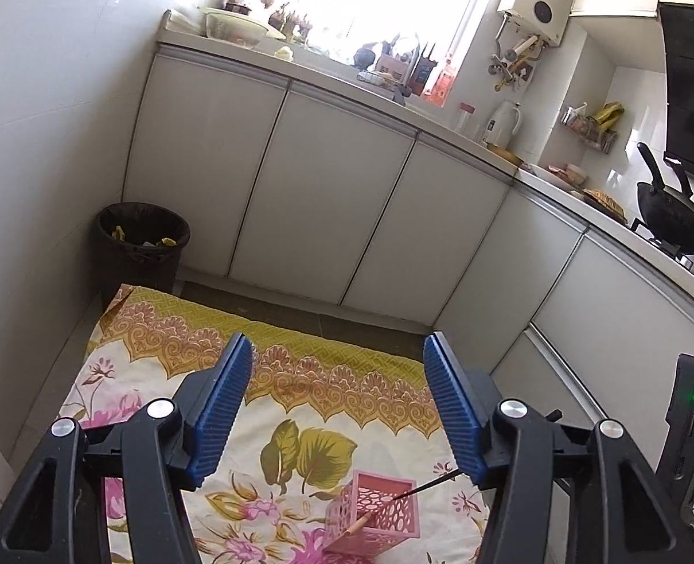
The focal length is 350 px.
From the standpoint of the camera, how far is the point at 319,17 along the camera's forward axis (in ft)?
4.07

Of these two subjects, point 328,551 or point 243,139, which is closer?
point 328,551

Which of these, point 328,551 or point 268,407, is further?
point 268,407

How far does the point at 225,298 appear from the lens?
115.0 cm

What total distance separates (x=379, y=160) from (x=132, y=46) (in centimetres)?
75.6

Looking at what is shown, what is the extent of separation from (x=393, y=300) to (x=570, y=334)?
2.172 feet

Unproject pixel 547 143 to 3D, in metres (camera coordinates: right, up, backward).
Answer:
(0.894, 0.592, -1.297)

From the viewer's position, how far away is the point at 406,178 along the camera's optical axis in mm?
1047

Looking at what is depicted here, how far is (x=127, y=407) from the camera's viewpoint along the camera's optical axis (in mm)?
371

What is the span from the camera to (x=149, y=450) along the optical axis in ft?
0.21

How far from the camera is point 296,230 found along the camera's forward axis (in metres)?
1.08

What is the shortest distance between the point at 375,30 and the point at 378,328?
1.33 metres

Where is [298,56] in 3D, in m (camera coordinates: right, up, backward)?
(-0.202, 0.940, -1.257)

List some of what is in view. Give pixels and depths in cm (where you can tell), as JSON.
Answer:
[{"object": "thin dark chopstick", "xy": [428, 485]}, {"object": "floral cloth", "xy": [283, 428], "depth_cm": 47.1}, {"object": "pink lattice holder", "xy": [381, 518], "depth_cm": 34.5}, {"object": "counter", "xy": [456, 125]}]

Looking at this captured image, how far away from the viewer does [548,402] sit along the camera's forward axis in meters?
0.80

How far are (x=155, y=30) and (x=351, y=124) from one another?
24.39 inches

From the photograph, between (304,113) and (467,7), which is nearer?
(304,113)

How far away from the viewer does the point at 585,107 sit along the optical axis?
115.9 centimetres
